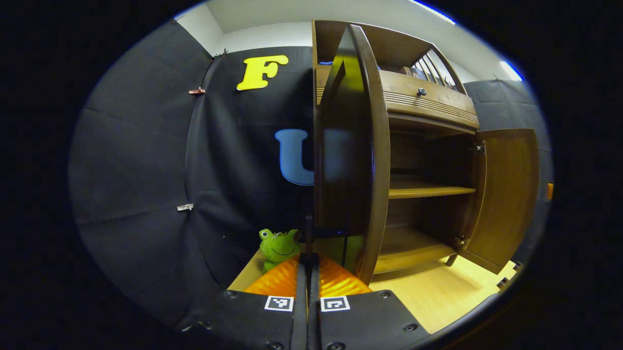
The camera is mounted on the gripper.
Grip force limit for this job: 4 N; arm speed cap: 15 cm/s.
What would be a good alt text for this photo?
A fisheye view from a robot gripper facing an open cabinet, with dark cloth and large letters behind it.
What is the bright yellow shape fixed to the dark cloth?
A letter F
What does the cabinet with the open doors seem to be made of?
Brown wood
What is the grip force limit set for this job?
The grip force limit is 4 N.
quick q: the green frog toy at (279, 246) under 30 centimeters from the cam?
No.
